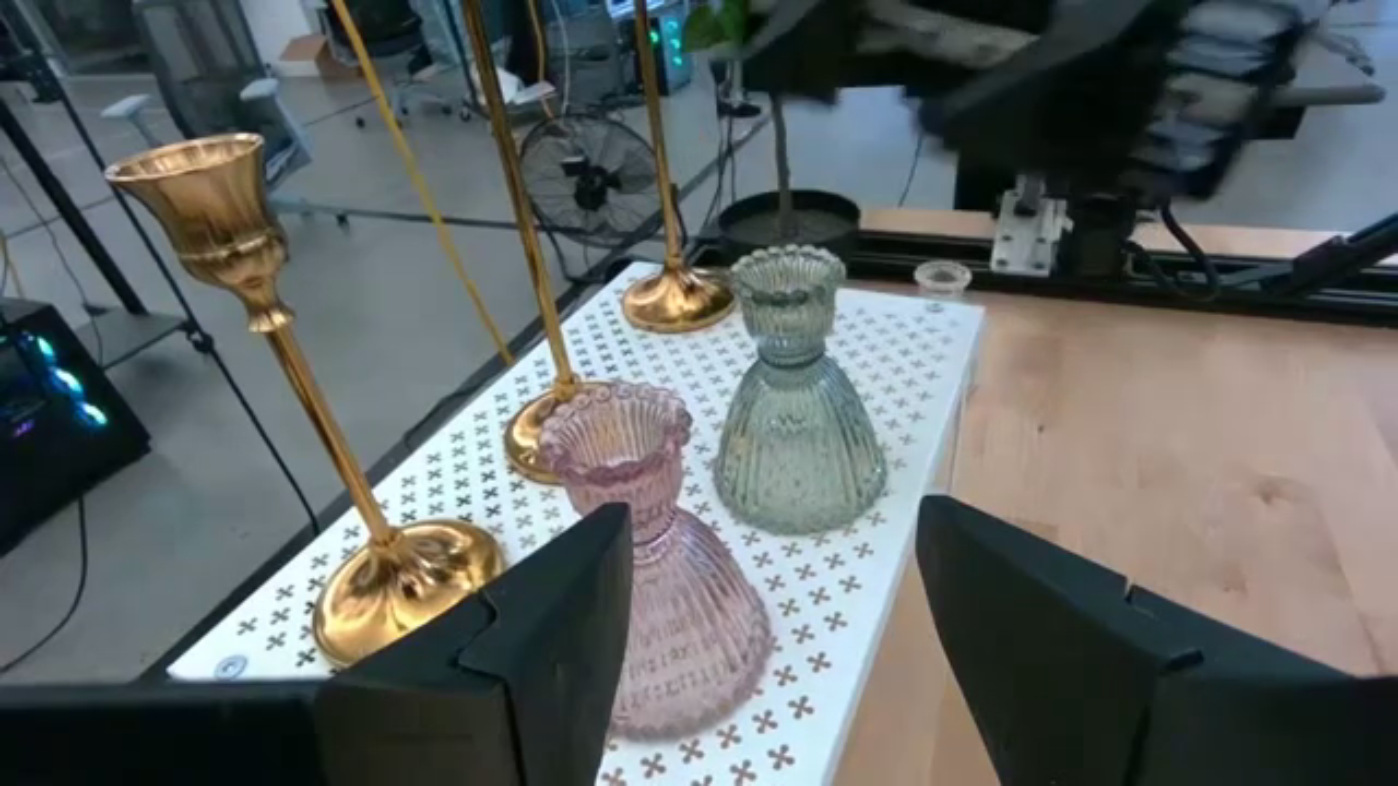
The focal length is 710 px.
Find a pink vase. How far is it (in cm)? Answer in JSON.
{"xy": [614, 439], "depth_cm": 17.8}
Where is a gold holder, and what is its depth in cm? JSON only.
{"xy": [424, 564], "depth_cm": 24.3}
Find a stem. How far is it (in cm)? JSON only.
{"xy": [789, 215], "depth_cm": 58.7}
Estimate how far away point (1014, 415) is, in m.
0.506
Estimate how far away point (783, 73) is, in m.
0.216
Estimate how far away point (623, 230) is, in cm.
265.1
